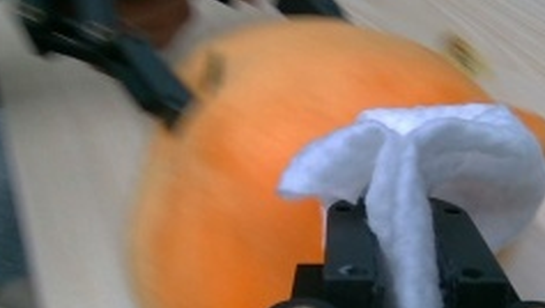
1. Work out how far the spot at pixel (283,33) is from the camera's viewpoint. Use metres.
Roughly 0.158m from the viewpoint.
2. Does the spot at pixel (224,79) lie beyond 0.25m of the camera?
No.
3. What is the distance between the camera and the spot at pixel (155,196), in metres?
The spot at pixel (155,196) sits about 0.148m away.
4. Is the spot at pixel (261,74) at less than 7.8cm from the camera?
No.
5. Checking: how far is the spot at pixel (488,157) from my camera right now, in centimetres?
The depth is 9.6cm.
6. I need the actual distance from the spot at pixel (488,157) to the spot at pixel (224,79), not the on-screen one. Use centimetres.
Best guess: 8.4cm.
